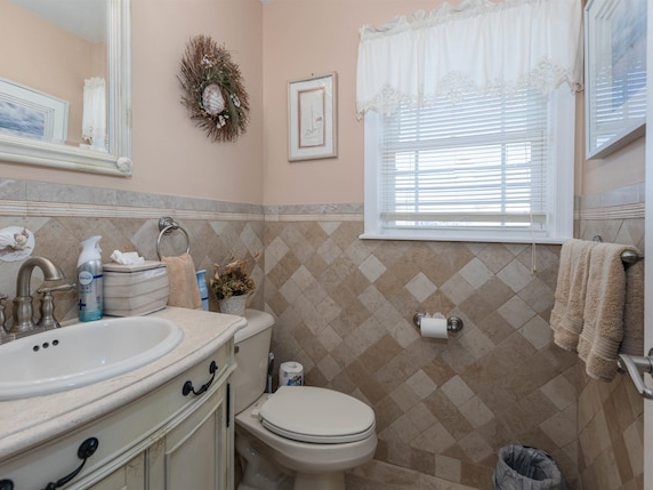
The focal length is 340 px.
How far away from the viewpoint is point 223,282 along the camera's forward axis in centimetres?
159

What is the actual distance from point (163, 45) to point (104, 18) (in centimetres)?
26

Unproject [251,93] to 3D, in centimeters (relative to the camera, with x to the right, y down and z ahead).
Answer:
(-44, -89, 195)

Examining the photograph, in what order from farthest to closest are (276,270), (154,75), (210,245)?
(276,270), (210,245), (154,75)

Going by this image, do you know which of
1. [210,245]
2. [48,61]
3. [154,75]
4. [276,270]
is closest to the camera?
[48,61]

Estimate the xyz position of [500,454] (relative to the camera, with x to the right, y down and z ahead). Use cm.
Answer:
(77, 92, 151)

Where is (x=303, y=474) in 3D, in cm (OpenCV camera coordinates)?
(-10, 99, 144)

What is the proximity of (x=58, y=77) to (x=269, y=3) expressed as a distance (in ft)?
4.76

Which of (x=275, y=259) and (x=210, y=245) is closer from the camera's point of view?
(x=210, y=245)

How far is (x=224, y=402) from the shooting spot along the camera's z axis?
1012 millimetres

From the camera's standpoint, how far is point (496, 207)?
165 centimetres

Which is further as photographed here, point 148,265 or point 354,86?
point 354,86

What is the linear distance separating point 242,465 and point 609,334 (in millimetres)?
1612

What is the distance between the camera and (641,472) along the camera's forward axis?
0.92 m

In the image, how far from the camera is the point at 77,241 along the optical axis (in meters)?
1.08

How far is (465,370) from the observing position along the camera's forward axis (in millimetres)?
1668

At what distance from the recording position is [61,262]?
1041 millimetres

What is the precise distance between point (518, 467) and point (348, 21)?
2.35 m

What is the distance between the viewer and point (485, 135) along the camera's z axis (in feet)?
5.42

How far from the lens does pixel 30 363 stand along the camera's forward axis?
32.3 inches

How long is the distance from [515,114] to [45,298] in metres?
1.98

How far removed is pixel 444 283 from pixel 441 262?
4.3 inches

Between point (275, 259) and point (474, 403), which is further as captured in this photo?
point (275, 259)
